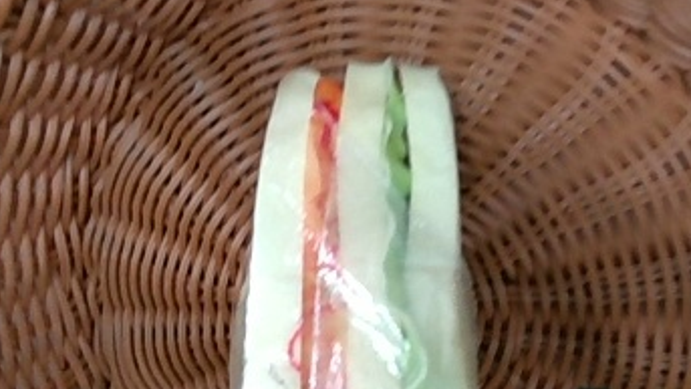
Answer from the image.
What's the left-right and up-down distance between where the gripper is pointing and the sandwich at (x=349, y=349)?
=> 0.2 cm right / 0.1 cm up
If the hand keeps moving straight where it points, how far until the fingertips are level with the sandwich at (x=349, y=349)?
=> 0.6 cm
